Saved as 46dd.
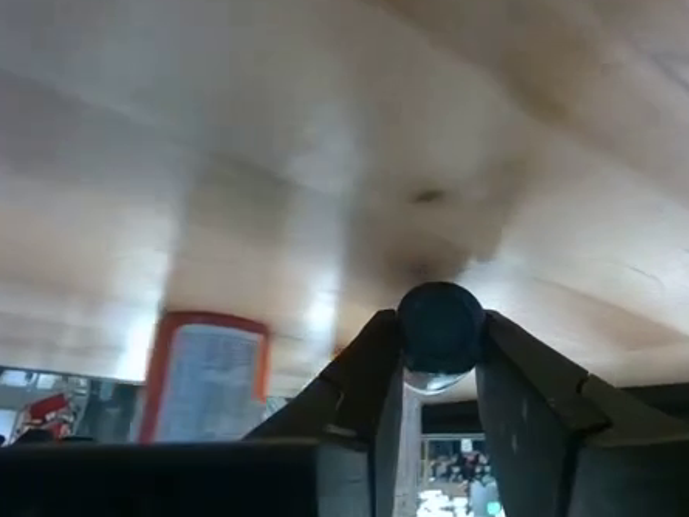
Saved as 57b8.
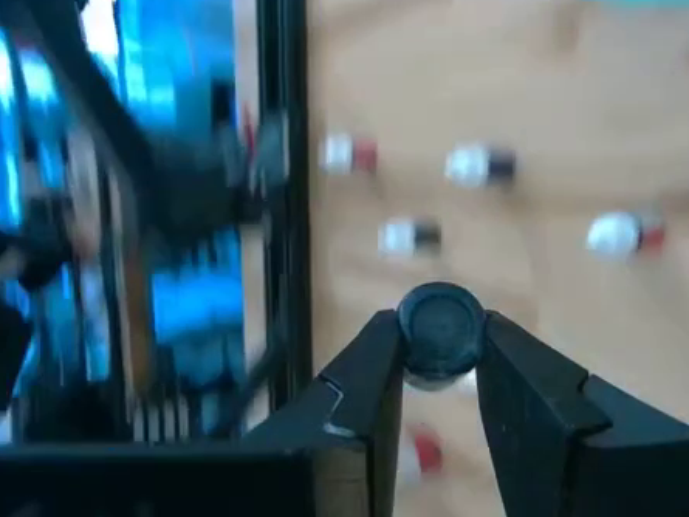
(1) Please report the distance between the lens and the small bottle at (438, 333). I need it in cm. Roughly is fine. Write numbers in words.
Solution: Ten centimetres
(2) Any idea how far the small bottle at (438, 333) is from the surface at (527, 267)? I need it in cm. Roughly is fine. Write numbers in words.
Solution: Twenty-two centimetres
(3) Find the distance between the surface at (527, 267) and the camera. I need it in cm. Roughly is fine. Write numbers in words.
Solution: Thirty centimetres
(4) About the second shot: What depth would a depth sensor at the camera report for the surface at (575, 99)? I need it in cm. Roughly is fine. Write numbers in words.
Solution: Twenty-six centimetres
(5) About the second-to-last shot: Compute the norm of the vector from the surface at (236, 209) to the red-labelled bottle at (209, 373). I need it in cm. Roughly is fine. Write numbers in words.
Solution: Seven centimetres
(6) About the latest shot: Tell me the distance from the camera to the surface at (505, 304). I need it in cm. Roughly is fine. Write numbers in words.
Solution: Thirty-one centimetres
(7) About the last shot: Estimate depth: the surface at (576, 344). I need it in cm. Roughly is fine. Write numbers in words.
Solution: Twenty-seven centimetres
